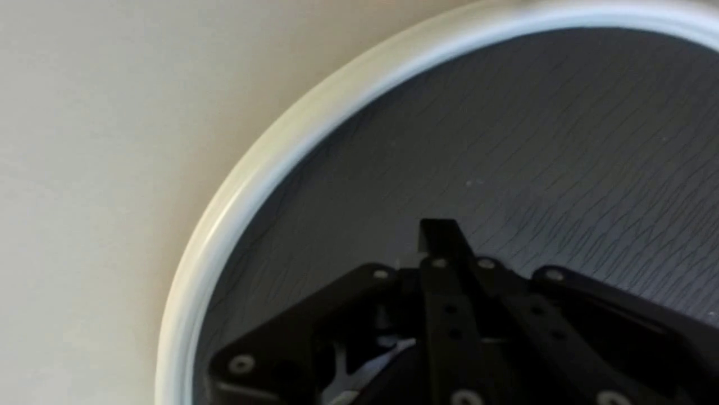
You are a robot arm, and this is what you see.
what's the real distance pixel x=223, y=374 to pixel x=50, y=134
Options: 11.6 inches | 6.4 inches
6.4 inches
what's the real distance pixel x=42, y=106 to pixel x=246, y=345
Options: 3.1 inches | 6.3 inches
6.3 inches
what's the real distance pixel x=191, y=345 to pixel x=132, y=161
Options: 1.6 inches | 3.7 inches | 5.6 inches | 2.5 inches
3.7 inches
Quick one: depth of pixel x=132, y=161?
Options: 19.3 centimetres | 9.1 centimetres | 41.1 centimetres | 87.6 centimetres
19.3 centimetres
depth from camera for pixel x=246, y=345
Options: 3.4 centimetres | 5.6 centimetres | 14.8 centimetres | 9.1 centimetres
9.1 centimetres
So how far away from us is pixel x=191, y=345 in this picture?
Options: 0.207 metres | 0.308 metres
0.207 metres
